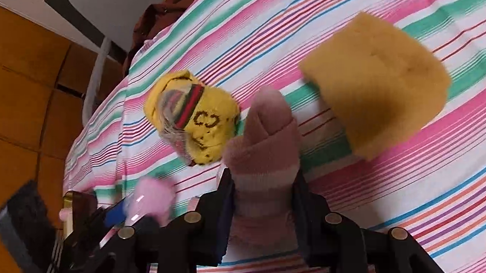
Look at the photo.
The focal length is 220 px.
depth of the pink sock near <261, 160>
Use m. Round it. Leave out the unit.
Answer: 0.10
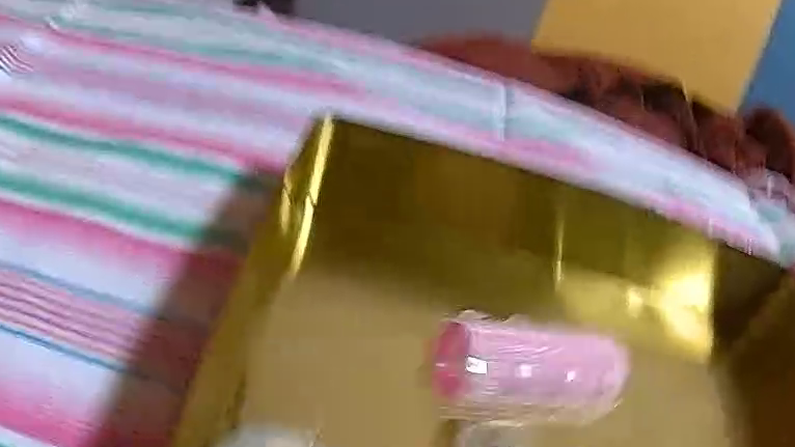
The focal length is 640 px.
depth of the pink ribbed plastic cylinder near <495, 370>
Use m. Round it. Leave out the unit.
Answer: 0.19
